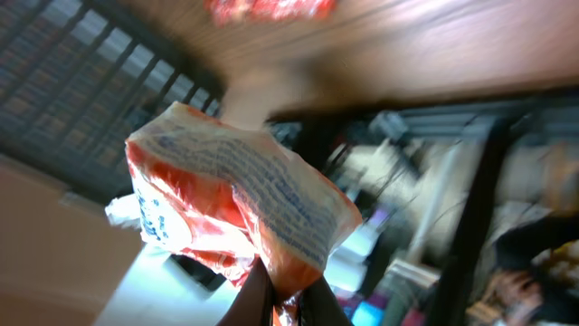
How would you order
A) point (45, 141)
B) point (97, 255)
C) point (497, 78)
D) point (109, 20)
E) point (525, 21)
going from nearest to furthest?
point (525, 21), point (497, 78), point (45, 141), point (109, 20), point (97, 255)

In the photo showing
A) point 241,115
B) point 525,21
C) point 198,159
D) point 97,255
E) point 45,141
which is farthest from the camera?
point 97,255

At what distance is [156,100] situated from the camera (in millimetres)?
452

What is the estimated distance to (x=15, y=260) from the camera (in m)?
0.71

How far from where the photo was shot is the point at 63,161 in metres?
0.38

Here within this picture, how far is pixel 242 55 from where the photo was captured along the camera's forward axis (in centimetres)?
42.0

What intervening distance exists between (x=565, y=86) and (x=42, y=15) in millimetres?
578

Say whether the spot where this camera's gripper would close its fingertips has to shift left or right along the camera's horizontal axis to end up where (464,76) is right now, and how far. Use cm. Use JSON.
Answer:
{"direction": "right", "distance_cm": 16.2}

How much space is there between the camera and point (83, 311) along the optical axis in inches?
31.16

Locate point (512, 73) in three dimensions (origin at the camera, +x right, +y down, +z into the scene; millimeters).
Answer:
(186, -73, 239)

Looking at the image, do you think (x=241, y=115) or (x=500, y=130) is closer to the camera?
(x=500, y=130)

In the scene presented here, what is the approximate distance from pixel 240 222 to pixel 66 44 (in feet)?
1.51

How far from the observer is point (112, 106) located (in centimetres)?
42.0

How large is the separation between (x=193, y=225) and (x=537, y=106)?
302 millimetres

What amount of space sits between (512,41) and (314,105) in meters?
0.27

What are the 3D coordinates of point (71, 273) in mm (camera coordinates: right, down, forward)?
(-572, 298, 773)

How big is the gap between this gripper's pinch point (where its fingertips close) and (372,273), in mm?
486

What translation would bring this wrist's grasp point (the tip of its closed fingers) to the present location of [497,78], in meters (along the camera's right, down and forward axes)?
(0.181, -0.107, 0.155)

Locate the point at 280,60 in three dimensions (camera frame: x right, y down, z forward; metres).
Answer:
(-0.009, -0.134, 0.386)

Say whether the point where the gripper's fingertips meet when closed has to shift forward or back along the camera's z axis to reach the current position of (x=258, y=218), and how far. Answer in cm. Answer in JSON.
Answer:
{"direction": "back", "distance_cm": 2.1}

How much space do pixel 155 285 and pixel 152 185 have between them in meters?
0.98

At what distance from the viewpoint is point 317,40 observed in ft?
1.03

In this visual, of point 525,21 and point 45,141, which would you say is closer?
point 525,21

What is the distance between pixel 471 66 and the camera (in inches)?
9.91

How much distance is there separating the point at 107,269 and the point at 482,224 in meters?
0.91

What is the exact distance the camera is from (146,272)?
891 millimetres
